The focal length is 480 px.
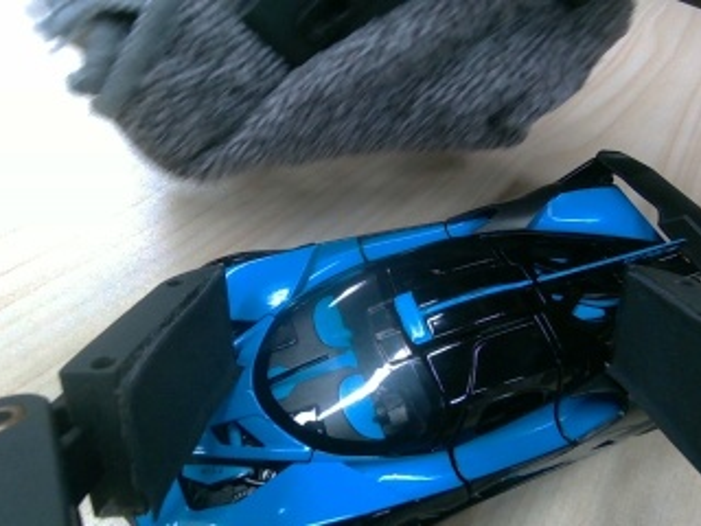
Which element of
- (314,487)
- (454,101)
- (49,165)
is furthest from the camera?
(49,165)

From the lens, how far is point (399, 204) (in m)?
0.159

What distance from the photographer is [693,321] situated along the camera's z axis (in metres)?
0.067

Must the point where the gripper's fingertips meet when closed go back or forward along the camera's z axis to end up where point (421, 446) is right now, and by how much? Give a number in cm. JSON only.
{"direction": "back", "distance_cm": 2.4}

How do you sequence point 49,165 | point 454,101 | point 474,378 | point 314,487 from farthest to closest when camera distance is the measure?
point 49,165 > point 454,101 > point 474,378 > point 314,487

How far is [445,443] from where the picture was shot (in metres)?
0.091

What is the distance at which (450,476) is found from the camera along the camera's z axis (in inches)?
3.47

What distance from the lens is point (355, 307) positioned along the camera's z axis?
9.5 cm

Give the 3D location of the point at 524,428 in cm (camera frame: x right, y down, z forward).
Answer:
(3.5, 3.3, 9.3)

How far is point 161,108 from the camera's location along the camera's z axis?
11.1cm

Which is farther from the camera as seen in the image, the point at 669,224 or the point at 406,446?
the point at 669,224

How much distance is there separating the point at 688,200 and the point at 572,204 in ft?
0.096

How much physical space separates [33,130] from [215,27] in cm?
10.4

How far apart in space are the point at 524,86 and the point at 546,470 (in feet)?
0.304

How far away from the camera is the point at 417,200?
16.1cm

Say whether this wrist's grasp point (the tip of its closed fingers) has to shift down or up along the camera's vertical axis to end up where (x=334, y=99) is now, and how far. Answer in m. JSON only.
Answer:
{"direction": "up", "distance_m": 0.047}

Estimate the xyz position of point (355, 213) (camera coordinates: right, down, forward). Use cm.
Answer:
(0.2, -1.6, 15.6)

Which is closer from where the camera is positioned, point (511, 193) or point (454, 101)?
point (454, 101)

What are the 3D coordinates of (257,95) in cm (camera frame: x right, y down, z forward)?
(-2.2, -4.0, 11.5)

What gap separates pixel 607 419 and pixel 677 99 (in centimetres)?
18.9

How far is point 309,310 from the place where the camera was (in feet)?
0.310

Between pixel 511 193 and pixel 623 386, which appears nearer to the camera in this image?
pixel 623 386

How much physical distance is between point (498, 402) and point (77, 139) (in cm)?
16.3

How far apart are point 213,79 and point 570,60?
0.089 meters

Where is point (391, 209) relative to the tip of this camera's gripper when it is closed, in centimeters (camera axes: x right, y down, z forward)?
(-0.2, -2.5, 4.5)

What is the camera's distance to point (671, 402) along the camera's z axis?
0.236 feet

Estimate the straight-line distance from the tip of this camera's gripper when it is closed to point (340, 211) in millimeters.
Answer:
54
